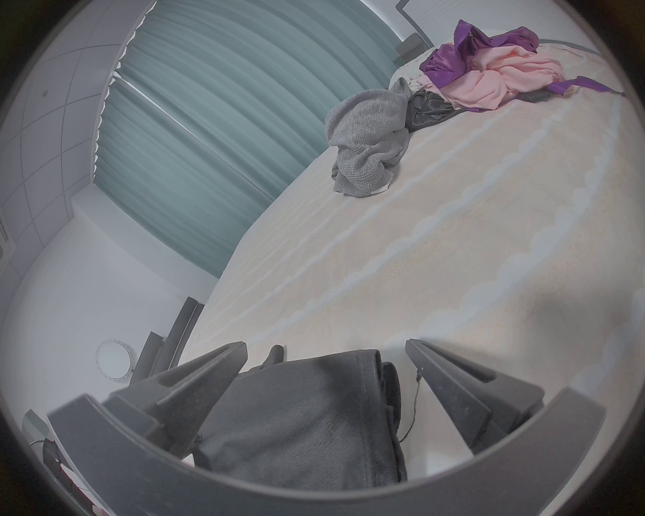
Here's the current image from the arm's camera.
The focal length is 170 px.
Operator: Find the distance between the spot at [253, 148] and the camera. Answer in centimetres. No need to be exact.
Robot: Looking through the camera, the spot at [253, 148] is about 124 centimetres away.
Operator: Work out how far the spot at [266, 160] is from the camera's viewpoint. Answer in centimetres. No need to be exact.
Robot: The distance between the lens and the spot at [266, 160] is 132 centimetres.
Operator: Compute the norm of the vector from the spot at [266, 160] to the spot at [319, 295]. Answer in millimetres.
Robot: The distance from the spot at [266, 160] to the spot at [319, 295] is 1492 millimetres.
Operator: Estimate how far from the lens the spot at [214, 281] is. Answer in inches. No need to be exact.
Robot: The camera sees the spot at [214, 281] at a depth of 89 inches.
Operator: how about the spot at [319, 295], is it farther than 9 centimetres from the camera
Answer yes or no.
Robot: Yes
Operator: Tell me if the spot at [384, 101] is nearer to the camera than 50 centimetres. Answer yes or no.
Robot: Yes
